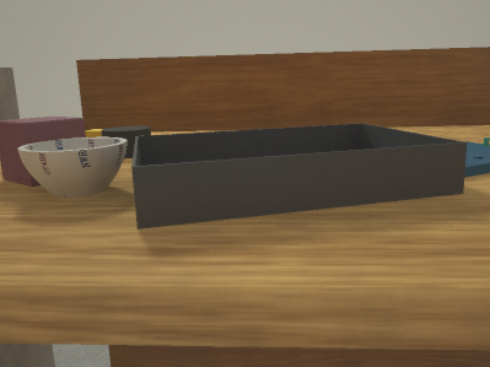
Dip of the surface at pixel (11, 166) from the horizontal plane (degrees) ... 90
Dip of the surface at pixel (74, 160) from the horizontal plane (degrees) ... 77
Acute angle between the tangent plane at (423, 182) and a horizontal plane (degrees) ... 90
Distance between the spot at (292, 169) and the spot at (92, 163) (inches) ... 6.3
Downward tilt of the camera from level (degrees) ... 13
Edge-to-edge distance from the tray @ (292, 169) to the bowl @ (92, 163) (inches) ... 0.3
